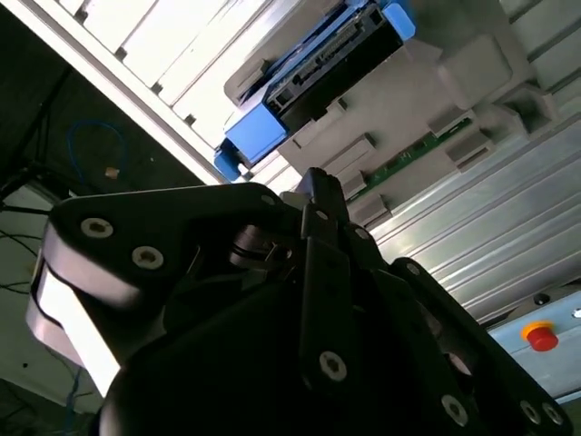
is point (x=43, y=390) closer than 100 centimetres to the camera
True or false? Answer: False.
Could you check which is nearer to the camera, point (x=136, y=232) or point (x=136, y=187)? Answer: Point (x=136, y=232).
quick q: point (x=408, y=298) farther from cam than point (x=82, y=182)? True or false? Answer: False.
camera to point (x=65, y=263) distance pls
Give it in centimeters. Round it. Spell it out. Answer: Seven centimetres.
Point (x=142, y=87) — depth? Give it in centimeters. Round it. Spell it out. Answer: Thirty-three centimetres.
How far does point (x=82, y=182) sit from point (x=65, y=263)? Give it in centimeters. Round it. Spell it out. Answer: One hundred forty centimetres.
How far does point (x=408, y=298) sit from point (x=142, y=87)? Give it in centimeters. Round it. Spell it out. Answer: Thirty-two centimetres.
